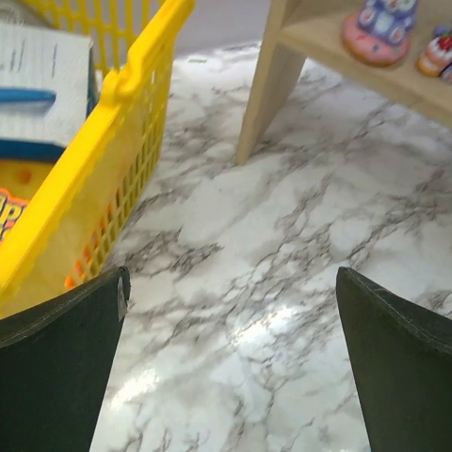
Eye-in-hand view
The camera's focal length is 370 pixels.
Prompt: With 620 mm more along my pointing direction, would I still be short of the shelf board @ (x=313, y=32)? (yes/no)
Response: no

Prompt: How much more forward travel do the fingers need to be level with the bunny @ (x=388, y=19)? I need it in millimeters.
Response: Still 252 mm.

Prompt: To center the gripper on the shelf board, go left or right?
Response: Hmm, right.

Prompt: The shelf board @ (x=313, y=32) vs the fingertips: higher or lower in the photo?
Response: The shelf board @ (x=313, y=32) is higher in the photo.

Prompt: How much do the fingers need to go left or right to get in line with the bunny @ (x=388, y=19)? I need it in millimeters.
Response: That's 125 mm right.

